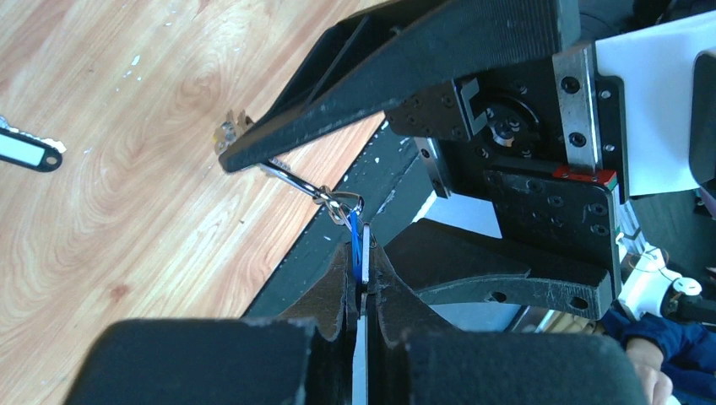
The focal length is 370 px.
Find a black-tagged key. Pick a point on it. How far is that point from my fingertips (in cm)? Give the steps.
Where the fingertips would meet: pixel (361, 248), depth ≈ 14.9 cm
Black-tagged key: pixel (29, 151), depth ≈ 26.1 cm
Ahead = object depth - fingertip depth = 26.1 - 14.9 = 11.2 cm
Right of the fingertips ≈ -24.1 cm
Down from the fingertips ≈ -5.7 cm
Distance = sqrt(ahead^2 + right^2 + down^2) = sqrt(11.2^2 + (-24.1)^2 + (-5.7)^2) = 27.2 cm
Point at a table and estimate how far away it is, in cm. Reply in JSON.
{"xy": [127, 210], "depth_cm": 30.7}
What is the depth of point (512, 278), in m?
0.153
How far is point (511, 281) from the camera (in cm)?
15.4
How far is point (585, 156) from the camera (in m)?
0.125
